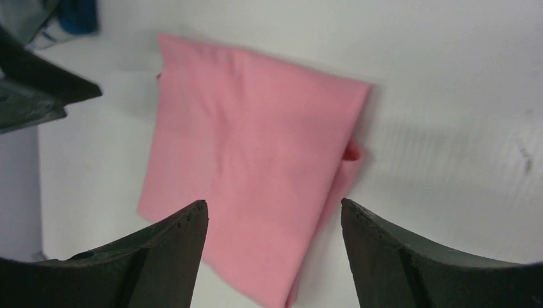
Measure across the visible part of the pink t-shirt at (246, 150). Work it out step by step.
True size ≈ 22.3 cm
Edges: (213, 269), (272, 57)
Size in pixels = √((272 − 213)² + (269 − 57)²) = 220 px
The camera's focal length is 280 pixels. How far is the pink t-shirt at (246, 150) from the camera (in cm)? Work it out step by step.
Depth = focal length × true size / size in pixels = 280 × 22.3 / 220 = 28.4 cm
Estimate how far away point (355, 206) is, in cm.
12.6
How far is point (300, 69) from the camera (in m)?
0.23
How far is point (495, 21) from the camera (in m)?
0.16
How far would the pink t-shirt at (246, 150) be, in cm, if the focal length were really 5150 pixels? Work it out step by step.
Depth = focal length × true size / size in pixels = 5150 × 22.3 / 220 = 522.0 cm
